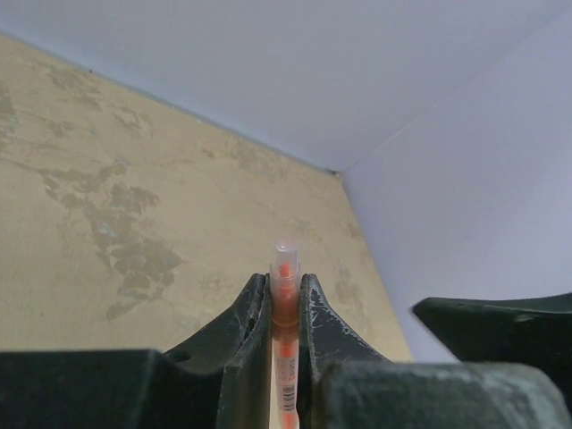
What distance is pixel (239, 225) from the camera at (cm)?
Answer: 57.6cm.
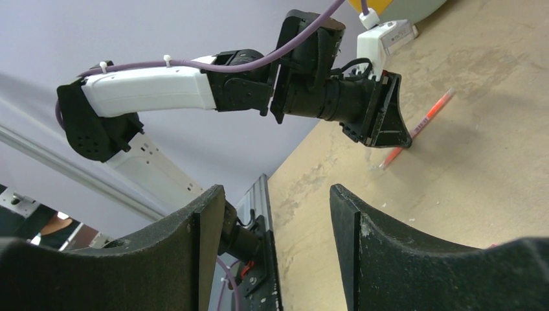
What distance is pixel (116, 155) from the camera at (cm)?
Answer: 43.4cm.
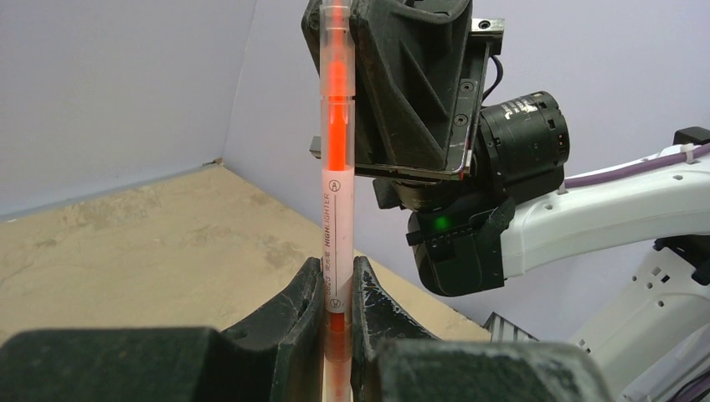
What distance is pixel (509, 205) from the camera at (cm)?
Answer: 25.1cm.
